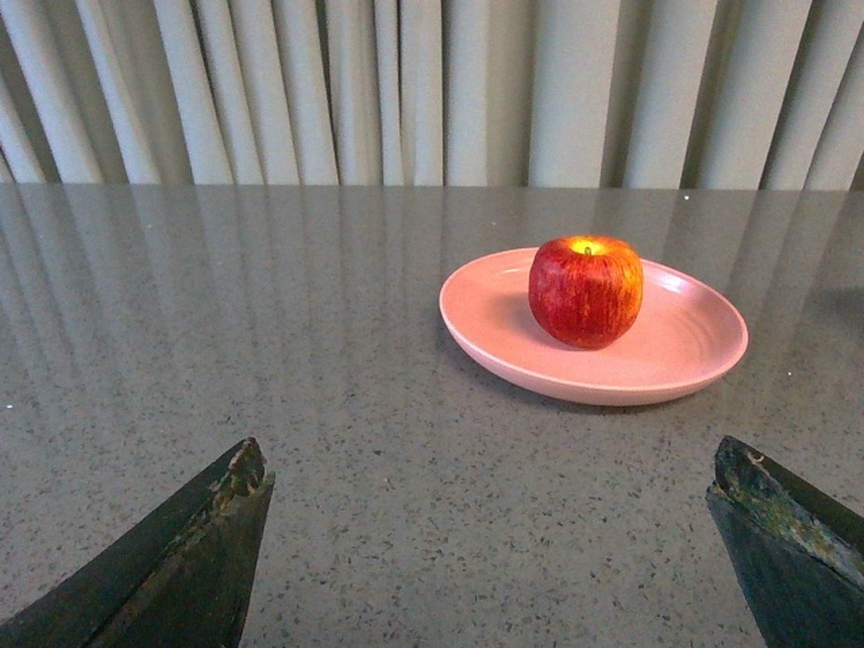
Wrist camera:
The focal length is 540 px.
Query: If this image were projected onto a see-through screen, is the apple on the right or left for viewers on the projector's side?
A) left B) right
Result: B) right
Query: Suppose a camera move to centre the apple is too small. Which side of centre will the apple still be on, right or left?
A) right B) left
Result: A) right
